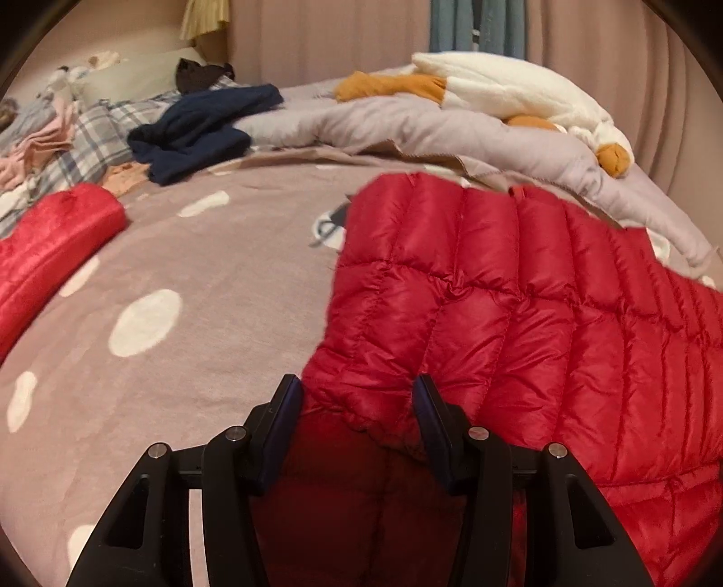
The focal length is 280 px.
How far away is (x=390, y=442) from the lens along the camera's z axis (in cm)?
10.2

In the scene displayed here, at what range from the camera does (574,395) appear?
91 mm

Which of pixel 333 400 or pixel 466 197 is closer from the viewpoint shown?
pixel 333 400

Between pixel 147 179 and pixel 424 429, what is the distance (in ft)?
2.160

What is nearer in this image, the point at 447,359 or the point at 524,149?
the point at 447,359

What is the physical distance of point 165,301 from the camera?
180mm

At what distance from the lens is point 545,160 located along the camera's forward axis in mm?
276

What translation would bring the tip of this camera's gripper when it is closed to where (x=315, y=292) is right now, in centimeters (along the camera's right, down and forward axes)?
(-3.1, -4.7, 5.6)

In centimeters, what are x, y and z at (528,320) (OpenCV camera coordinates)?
(7.3, 0.4, 10.7)

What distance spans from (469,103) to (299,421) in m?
0.601

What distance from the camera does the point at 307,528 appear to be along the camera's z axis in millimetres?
76

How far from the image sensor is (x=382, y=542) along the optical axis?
75 millimetres

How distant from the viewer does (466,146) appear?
0.992 feet

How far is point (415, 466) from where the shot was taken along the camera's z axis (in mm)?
97

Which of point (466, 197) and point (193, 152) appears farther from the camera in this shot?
point (193, 152)

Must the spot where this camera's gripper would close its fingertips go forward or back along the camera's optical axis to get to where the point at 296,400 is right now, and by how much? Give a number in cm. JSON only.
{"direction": "back", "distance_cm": 3.2}

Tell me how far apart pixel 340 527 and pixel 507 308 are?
0.370ft

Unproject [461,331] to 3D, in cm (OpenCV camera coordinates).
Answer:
(4.3, 0.9, 11.4)

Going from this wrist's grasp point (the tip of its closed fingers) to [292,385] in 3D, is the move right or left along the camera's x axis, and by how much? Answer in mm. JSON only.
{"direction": "left", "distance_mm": 25}

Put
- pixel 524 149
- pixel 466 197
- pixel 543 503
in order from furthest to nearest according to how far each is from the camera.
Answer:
pixel 524 149 > pixel 466 197 > pixel 543 503

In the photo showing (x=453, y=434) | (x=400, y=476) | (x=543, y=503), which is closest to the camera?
(x=543, y=503)

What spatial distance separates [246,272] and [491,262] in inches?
6.73

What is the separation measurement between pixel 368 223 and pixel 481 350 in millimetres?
79

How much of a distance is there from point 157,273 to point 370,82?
0.619 m

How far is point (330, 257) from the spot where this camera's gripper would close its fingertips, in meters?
0.114

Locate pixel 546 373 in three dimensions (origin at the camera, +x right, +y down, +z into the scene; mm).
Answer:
(78, 26, 96)

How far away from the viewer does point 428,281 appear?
12.0 centimetres
